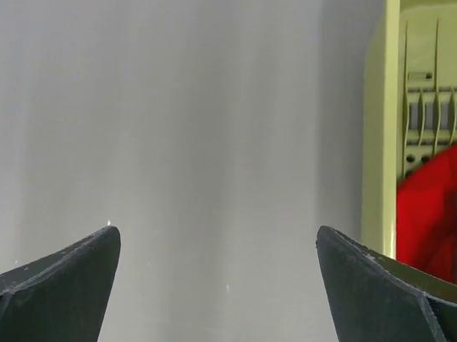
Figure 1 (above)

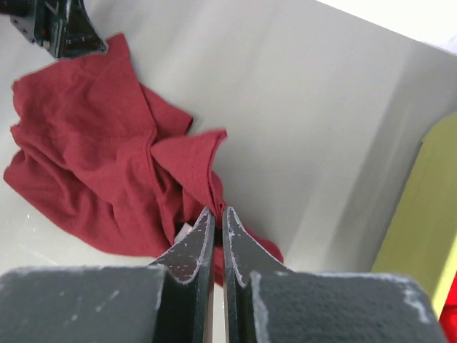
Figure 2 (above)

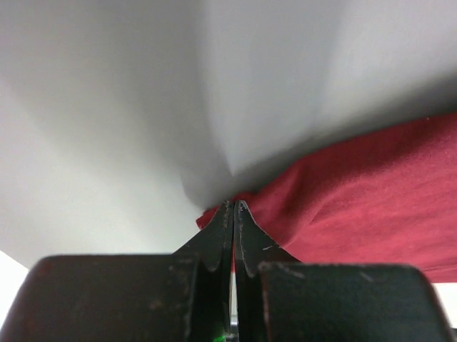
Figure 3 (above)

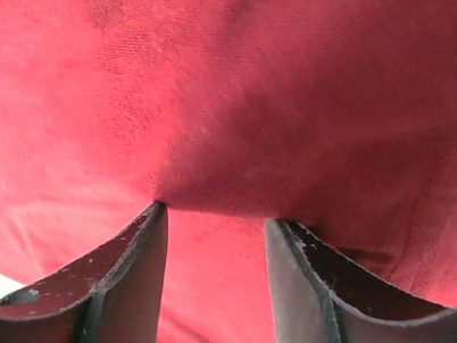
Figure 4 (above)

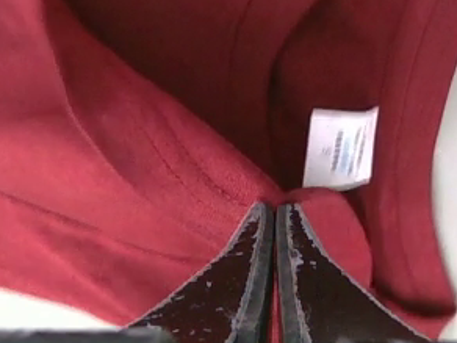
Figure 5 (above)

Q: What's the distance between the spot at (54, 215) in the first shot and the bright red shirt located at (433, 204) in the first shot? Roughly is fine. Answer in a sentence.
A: The vector from the spot at (54, 215) in the first shot to the bright red shirt located at (433, 204) in the first shot has a length of 47 centimetres.
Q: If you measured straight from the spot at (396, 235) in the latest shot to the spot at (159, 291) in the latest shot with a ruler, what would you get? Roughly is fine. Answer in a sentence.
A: Going straight from the spot at (396, 235) in the latest shot to the spot at (159, 291) in the latest shot covers 12 centimetres.
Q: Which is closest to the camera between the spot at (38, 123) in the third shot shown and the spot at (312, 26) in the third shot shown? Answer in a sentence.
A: From the camera's viewpoint, the closer of the spot at (38, 123) in the third shot shown and the spot at (312, 26) in the third shot shown is the spot at (312, 26) in the third shot shown.
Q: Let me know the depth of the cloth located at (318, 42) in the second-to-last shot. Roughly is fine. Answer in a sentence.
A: The camera sees the cloth located at (318, 42) in the second-to-last shot at a depth of 10 centimetres.
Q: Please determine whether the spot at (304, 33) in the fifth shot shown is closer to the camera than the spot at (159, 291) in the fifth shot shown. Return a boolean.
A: True
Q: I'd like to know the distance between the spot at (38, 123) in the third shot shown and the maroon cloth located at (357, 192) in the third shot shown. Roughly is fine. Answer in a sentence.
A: The distance from the spot at (38, 123) in the third shot shown to the maroon cloth located at (357, 192) in the third shot shown is 16 centimetres.
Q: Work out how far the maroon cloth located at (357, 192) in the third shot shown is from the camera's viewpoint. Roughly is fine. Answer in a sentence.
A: The distance from the camera to the maroon cloth located at (357, 192) in the third shot shown is 13 centimetres.
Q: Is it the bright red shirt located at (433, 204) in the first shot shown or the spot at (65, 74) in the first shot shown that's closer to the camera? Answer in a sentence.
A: Weighing the bright red shirt located at (433, 204) in the first shot shown against the spot at (65, 74) in the first shot shown for camera distance, the nearer is the bright red shirt located at (433, 204) in the first shot shown.
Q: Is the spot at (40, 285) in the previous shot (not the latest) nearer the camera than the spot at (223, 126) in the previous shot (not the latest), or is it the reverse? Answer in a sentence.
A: In the depth comparison of the spot at (40, 285) in the previous shot (not the latest) and the spot at (223, 126) in the previous shot (not the latest), the closer one is the spot at (40, 285) in the previous shot (not the latest).
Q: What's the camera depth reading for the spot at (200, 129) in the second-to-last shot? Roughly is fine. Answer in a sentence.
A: The distance between the camera and the spot at (200, 129) in the second-to-last shot comes out to 13 centimetres.
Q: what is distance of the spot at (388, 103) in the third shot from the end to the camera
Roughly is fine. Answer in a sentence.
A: The range from the camera to the spot at (388, 103) in the third shot from the end is 11 centimetres.
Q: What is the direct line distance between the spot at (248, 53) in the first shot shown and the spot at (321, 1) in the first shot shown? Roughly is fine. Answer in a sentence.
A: A straight line from the spot at (248, 53) in the first shot shown to the spot at (321, 1) in the first shot shown would be 11 centimetres long.
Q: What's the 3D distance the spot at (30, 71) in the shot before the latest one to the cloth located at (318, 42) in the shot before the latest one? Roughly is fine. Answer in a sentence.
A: The 3D distance between the spot at (30, 71) in the shot before the latest one and the cloth located at (318, 42) in the shot before the latest one comes to 10 centimetres.
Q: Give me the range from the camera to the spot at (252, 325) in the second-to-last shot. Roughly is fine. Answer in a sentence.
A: Measured from the camera, the spot at (252, 325) in the second-to-last shot is 19 centimetres away.
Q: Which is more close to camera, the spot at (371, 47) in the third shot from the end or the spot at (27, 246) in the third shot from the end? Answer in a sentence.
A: The nearer to the camera, of the spot at (371, 47) in the third shot from the end and the spot at (27, 246) in the third shot from the end, is the spot at (371, 47) in the third shot from the end.
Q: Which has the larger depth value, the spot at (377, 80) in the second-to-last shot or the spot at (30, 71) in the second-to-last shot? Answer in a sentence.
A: Of the spot at (377, 80) in the second-to-last shot and the spot at (30, 71) in the second-to-last shot, the more distant from the viewpoint is the spot at (30, 71) in the second-to-last shot.
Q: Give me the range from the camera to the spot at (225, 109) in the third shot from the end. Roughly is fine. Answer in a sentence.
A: The range from the camera to the spot at (225, 109) in the third shot from the end is 12 centimetres.
